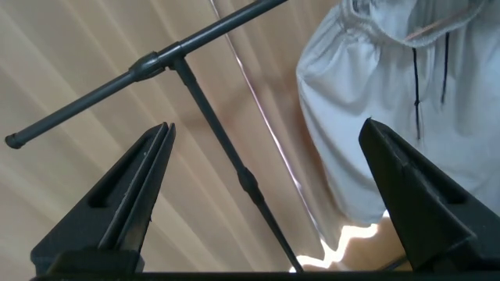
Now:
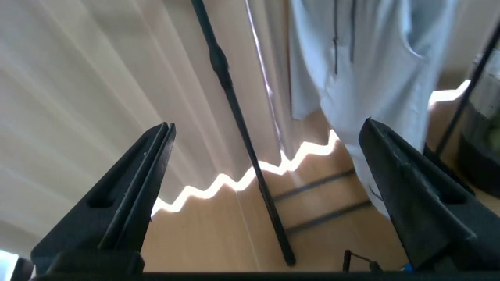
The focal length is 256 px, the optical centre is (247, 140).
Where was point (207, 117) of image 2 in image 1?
[239, 221]
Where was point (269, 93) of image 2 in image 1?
[298, 186]
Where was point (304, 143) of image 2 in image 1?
[344, 227]
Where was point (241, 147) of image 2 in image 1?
[277, 245]
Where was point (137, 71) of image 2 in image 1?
[168, 190]
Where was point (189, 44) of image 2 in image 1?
[214, 158]
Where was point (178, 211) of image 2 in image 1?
out of view
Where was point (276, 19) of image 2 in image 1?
[293, 120]
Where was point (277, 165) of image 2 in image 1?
[321, 258]
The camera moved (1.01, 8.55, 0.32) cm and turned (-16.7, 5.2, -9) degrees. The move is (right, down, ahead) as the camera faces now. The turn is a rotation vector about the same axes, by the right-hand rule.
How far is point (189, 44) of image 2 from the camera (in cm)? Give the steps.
Match in image 1: (214, 158)
Lens distortion: small
Without the rotation = (214, 158) rotated by (16.7, -5.2, 9) degrees = (192, 75)
Shift in y = 75 - 44 = 31 px
Pixels from centre = 75 - 140 = -65 px
Depth = (focal length × move down - pixels from centre × move ahead) / shift = (256 × 8.55 - (-65) × 0.32) / 31 = (2188.8 - (-20.8)) / 31 = 2209.6 / 31 = 71.3 cm
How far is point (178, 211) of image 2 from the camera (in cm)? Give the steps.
Match in image 1: out of view, so can't triangulate
Depth ≈ 126.4 cm
